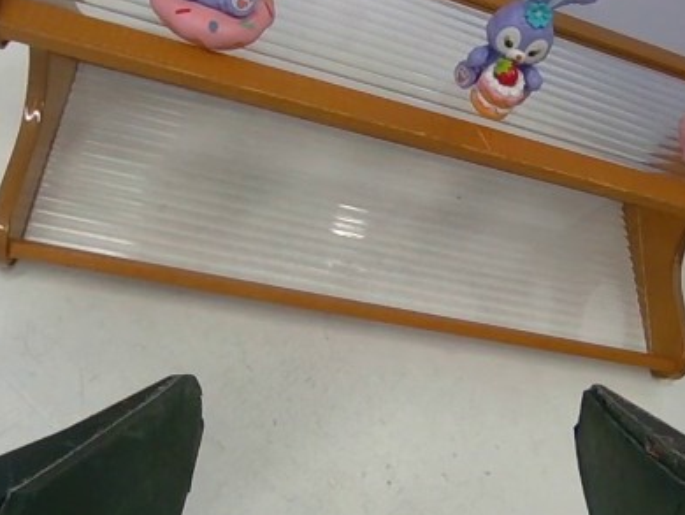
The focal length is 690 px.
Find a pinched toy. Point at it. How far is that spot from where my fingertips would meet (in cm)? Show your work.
Where the fingertips would meet: at (385, 396), depth: about 14.9 cm
Pinched toy: at (501, 72), depth: about 37.6 cm
Forward = object depth - fingertip depth = 37.6 - 14.9 = 22.7 cm
Right of the fingertips: about 5.5 cm
Down from the fingertips: about -15.0 cm
Distance = sqrt(forward^2 + right^2 + down^2) = sqrt(22.7^2 + 5.5^2 + (-15.0)^2) = 27.8 cm
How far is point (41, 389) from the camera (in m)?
0.391
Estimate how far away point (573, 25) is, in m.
0.461
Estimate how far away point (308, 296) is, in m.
0.453
